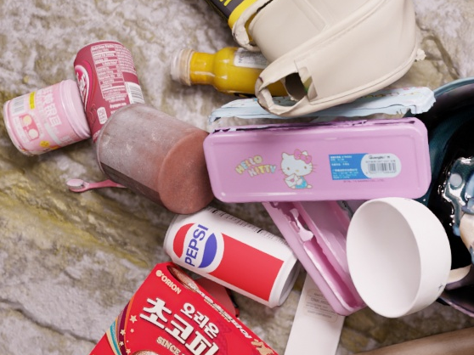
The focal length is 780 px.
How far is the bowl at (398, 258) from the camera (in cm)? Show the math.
Opposite edges: (397, 197), (397, 318)
True size ≈ 10.7 cm
Size in pixels = 318 − 197 = 121 px
Distance from the camera = focal length × true size ÷ size in pixels = 780 × 10.7 ÷ 121 = 69.0 cm
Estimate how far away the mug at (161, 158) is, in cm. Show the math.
Opposite edges: (95, 142), (213, 196)
True size ≈ 13.4 cm
Size in pixels = √((213 − 95)² + (196 − 142)²) = 130 px
Distance from the camera = focal length × true size ÷ size in pixels = 780 × 13.4 ÷ 130 = 80.4 cm
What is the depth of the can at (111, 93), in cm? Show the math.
Opposite edges: (78, 51), (99, 132)
True size ≈ 9.2 cm
Size in pixels = √((99 − 78)² + (132 − 51)²) = 84 px
Distance from the camera = focal length × true size ÷ size in pixels = 780 × 9.2 ÷ 84 = 85.4 cm
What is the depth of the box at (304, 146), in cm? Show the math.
Opposite edges: (203, 151), (427, 140)
True size ≈ 21.5 cm
Size in pixels = √((427 − 203)² + (151 − 140)²) = 224 px
Distance from the camera = focal length × true size ÷ size in pixels = 780 × 21.5 ÷ 224 = 74.9 cm
